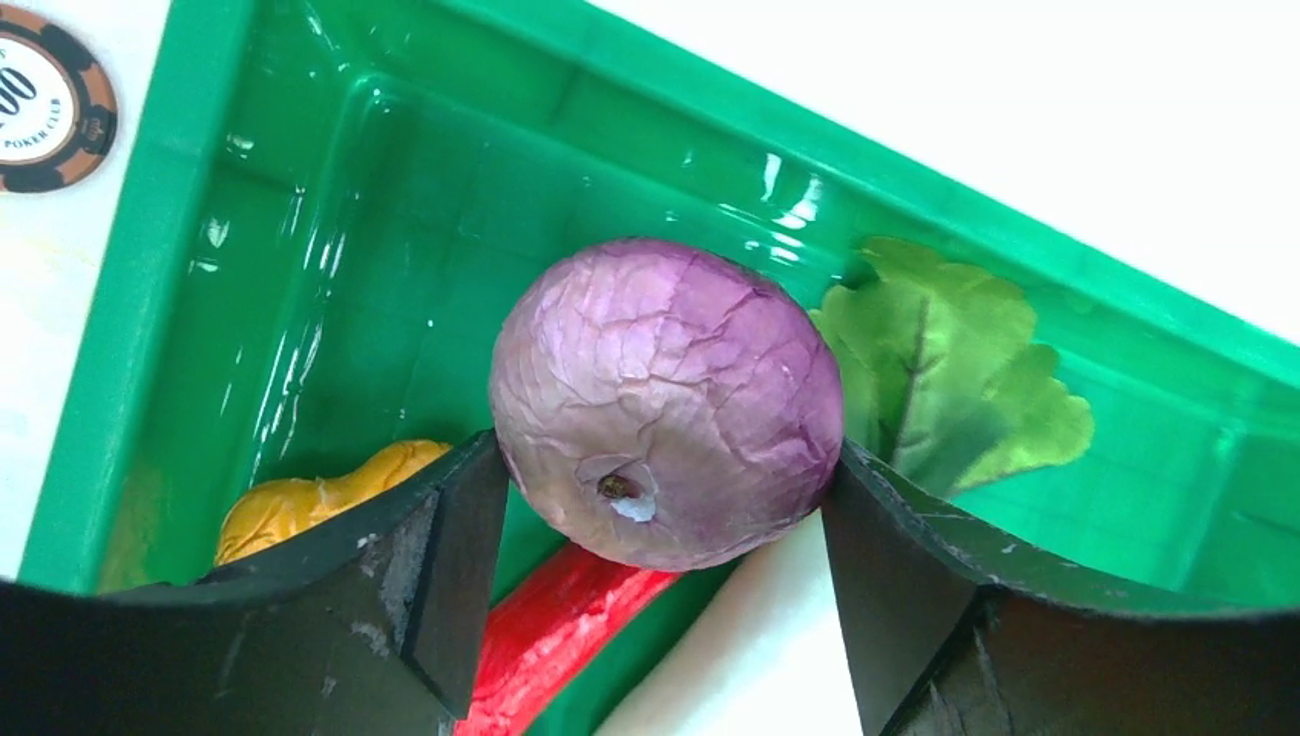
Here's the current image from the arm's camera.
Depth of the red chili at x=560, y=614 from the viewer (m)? 0.170m
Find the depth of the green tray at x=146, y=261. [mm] 109mm
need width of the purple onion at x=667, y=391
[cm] 6.9cm
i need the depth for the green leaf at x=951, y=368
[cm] 18.9cm
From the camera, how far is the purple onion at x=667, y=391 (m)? 0.112m
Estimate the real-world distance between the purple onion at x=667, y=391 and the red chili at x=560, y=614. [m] 0.088m
